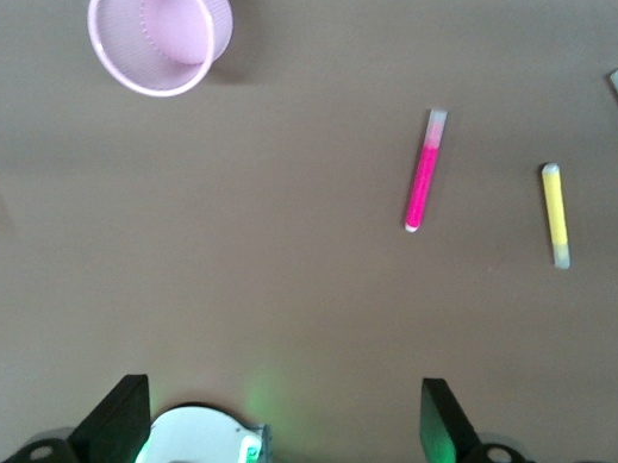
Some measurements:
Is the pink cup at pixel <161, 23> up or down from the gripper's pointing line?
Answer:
up
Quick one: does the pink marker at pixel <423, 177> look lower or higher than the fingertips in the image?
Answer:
higher
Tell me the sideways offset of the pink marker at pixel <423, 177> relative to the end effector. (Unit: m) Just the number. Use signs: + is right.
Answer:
+0.122
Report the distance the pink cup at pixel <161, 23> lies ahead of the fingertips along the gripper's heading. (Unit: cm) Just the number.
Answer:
26.5
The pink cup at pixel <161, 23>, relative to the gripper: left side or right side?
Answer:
left
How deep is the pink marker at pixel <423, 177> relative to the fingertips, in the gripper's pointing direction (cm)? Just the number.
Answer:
31.8
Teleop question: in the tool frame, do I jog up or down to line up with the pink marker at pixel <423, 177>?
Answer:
up
